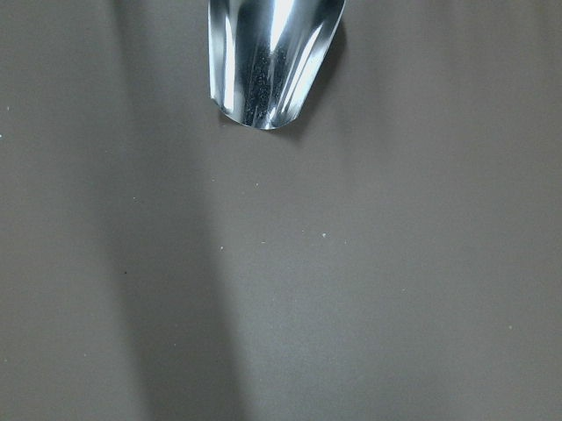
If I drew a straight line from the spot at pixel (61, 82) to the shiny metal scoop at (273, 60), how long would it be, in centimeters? 17.1
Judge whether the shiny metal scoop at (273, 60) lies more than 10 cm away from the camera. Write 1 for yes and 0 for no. 1
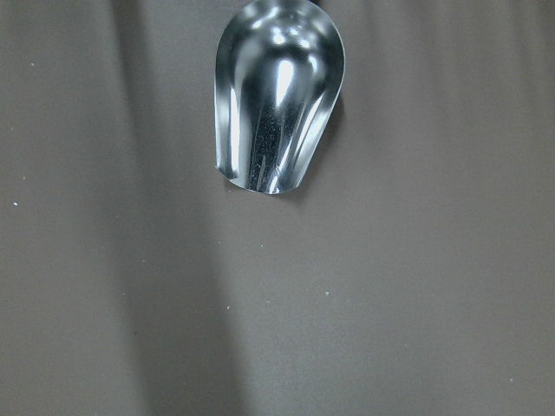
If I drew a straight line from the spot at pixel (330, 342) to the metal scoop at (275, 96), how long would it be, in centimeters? 20.9
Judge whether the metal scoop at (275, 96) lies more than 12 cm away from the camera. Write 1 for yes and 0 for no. 1
